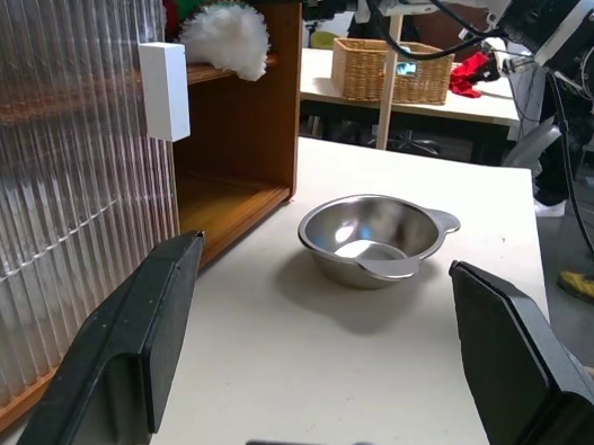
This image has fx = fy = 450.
Seen from the camera, the spot at column 411, row 434 lies at a depth of 24.0 centimetres.
Seen from the camera, the spot at column 393, row 441 lies at a depth of 23.7 centimetres.
Seen from the camera, the spot at column 99, row 221 lies at a depth of 24.7 centimetres.
Seen from the camera, the spot at column 402, row 377 lies at a depth of 27.8 centimetres.
Seen from the camera, the spot at column 121, row 343 lies at a depth of 6.8 centimetres.
Seen from the camera, the spot at column 306, row 261 lies at a depth of 39.8 centimetres.
Seen from the camera, the spot at column 211, row 9 lies at a depth of 32.2 centimetres.
